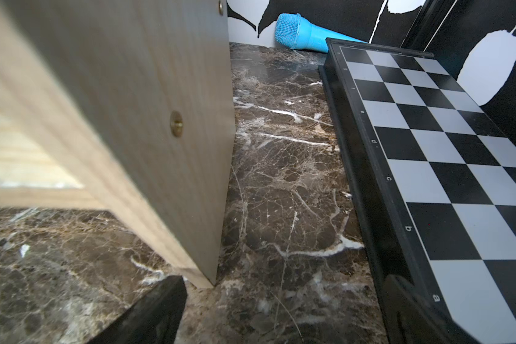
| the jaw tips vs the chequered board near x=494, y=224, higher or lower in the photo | lower |
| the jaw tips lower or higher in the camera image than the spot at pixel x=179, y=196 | lower |
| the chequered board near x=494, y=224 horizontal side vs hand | right |
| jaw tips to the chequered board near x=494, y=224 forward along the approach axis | 6.0 cm |
